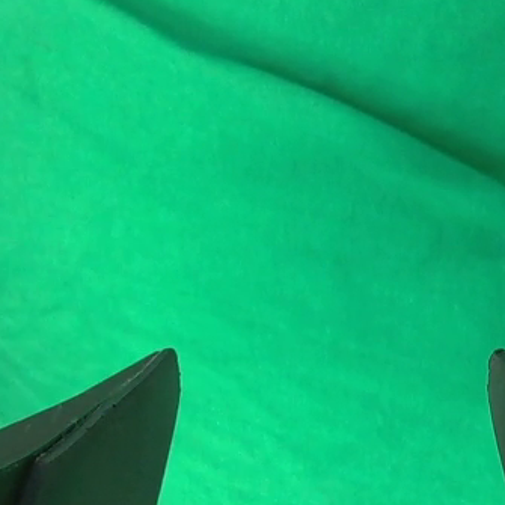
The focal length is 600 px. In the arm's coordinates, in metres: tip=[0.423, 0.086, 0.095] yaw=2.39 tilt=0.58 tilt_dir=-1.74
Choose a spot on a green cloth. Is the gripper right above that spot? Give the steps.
Green cloth: pixel (333, 160)
Where the gripper would land: (409, 258)
Gap right in the picture ≈ -0.029 m
Gap up in the picture ≈ 0.035 m
Picture right, in the arm's axes = (cos(yaw), sin(yaw)) = (cos(2.39), sin(2.39)) = (-0.731, 0.683)
Picture up, in the arm's axes = (-sin(yaw), cos(yaw)) = (-0.683, -0.731)
Move = gap right × picture right + gap up × picture up = -0.029 × (-0.731, 0.683) + 0.035 × (-0.683, -0.731) = (-0.003, -0.045) m
Goal = tip + move = (0.423, 0.086) + (-0.003, -0.045) = (0.420, 0.041) m
Distance to move = √((-0.003)² + (-0.045)²) = 0.045 m
Lined up (within 0.02 m)? 0.045 ≥ 0.02, so no
